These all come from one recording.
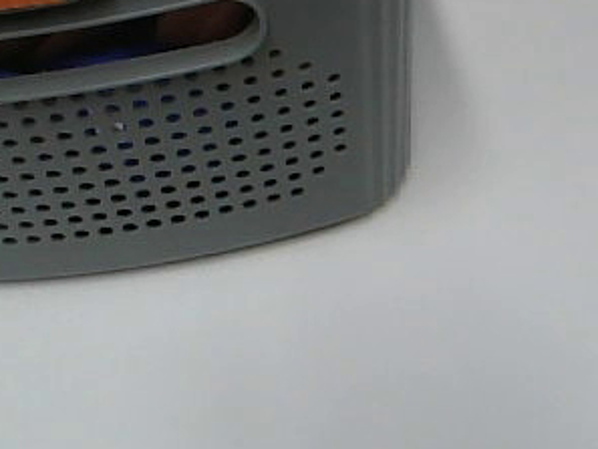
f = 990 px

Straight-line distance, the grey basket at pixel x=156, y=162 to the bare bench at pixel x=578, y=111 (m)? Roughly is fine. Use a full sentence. A straight line from the grey basket at pixel x=156, y=162 to the bare bench at pixel x=578, y=111 would be 0.22 m long.
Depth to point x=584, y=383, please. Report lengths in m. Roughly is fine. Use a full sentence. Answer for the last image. Seen from the camera, point x=584, y=383 lies at a depth of 0.40 m.
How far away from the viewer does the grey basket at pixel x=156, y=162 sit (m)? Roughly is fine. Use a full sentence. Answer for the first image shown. The z-distance from the camera to the grey basket at pixel x=156, y=162 is 0.38 m.
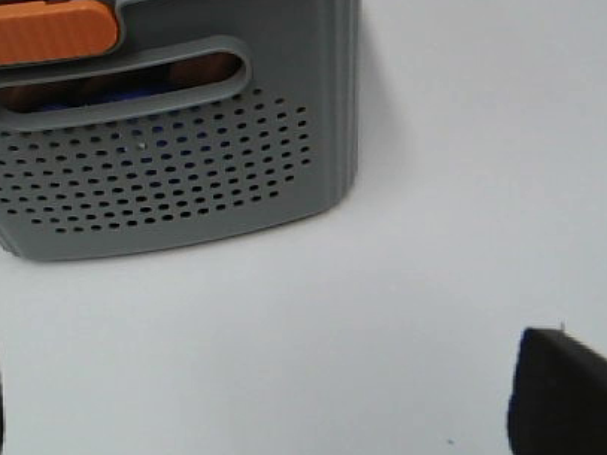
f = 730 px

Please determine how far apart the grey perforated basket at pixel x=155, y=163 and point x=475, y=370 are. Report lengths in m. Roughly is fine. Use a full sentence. A string stretched from the grey perforated basket at pixel x=155, y=163 to point x=475, y=370 would measure 0.20 m.
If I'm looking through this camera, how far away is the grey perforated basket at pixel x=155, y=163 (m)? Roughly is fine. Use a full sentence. The grey perforated basket at pixel x=155, y=163 sits 0.37 m from the camera.
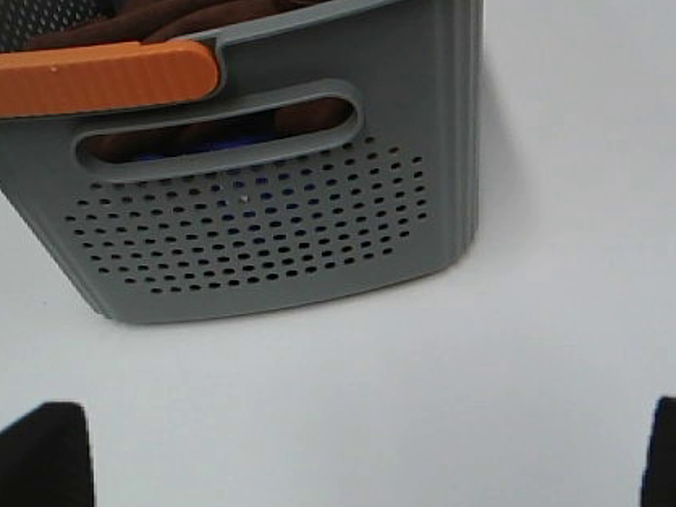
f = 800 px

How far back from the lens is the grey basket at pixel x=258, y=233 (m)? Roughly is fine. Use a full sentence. Relative to the camera, the grey basket at pixel x=258, y=233 sits at a depth of 0.39 m.
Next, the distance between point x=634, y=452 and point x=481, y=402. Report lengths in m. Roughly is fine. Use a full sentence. The distance from point x=634, y=452 to point x=481, y=402 is 0.07 m.
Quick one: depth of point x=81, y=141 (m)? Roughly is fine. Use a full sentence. Looking through the camera, point x=81, y=141 is about 0.35 m away.
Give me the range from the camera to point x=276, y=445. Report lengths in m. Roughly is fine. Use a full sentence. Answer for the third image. The distance between the lens and point x=276, y=445 is 0.40 m.
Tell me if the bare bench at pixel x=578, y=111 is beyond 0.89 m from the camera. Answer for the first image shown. No
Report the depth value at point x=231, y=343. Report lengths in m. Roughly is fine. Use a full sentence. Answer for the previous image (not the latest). Measured from the camera, point x=231, y=343 is 0.41 m away.
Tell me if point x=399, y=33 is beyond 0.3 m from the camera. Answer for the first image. Yes
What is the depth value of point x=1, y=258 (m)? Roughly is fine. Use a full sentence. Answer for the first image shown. Point x=1, y=258 has a depth from the camera of 0.43 m.
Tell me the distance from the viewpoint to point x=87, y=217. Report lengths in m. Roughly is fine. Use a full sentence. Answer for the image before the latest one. Looking through the camera, point x=87, y=217 is about 0.40 m away.
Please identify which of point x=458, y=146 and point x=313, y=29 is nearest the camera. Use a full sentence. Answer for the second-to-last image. Of point x=458, y=146 and point x=313, y=29, the shallower in depth is point x=313, y=29.
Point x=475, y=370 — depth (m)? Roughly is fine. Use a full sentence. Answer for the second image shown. The camera sees point x=475, y=370 at a depth of 0.39 m.
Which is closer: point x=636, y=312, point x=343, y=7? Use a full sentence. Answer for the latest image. Measured from the camera, the closer of point x=636, y=312 and point x=343, y=7 is point x=343, y=7.
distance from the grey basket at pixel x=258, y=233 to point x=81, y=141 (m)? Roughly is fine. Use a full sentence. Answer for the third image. The real-world distance between the grey basket at pixel x=258, y=233 and point x=81, y=141 is approximately 0.09 m.
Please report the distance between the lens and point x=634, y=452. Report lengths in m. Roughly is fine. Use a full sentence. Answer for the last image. Measured from the camera, point x=634, y=452 is 0.37 m away.
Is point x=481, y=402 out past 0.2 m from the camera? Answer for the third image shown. Yes
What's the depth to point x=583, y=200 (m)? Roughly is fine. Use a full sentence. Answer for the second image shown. Measured from the camera, point x=583, y=200 is 0.45 m away.
